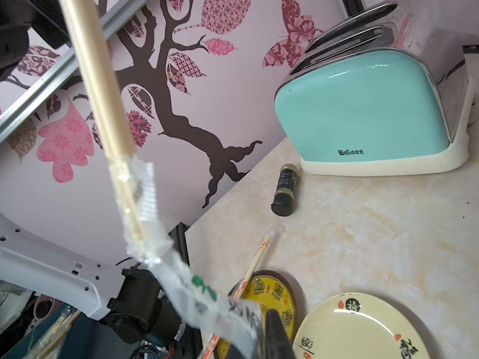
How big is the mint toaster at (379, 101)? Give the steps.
Real size: about 25.5 cm
Endpoints: (341, 23), (415, 173)
Size in pixels = sqrt((415 - 341)^2 + (173 - 23)^2) = 167 px
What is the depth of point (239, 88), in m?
0.67
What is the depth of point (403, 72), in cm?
29.3
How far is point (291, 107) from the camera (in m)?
0.43
